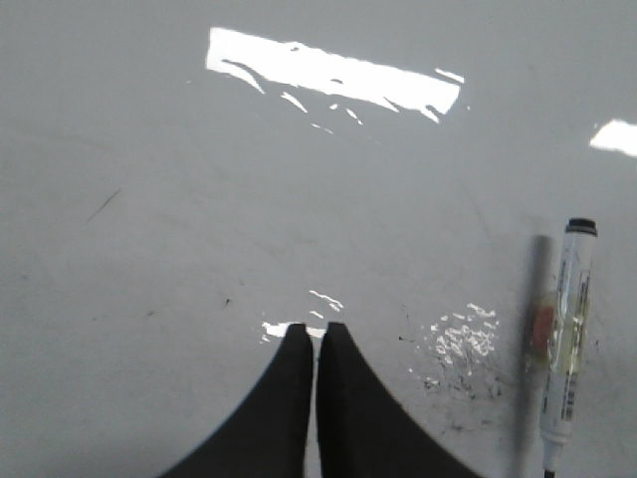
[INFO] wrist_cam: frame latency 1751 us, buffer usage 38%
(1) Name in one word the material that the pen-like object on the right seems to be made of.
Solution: Plastic
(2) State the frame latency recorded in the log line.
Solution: 1751 us
(3) What is the true 3D distance from point (46,382) to the marker @ (567,340)? Answer in inches. Just the number.
Solution: 10.0
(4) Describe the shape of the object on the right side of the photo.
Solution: Long, thin cylinder
(5) Need depth of point (346,133) from the camera. Answer in inches. Just the number.
Solution: 9.8
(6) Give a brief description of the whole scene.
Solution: A shiny grey surface fills most of the view, with bright white reflections scattered across it. A pale pen-like object with a dark end is on the right, next to a blurry dark streak with a reddish patch. Dark gripper tips show at the bottom centre.
(7) Along the viewing direction, how far away is the marker @ (567,340)? Answer in inches. Just the number.
Solution: 10.7
(8) Which has the larger depth value, point (386,336) or point (204,461)?
Solution: point (386,336)
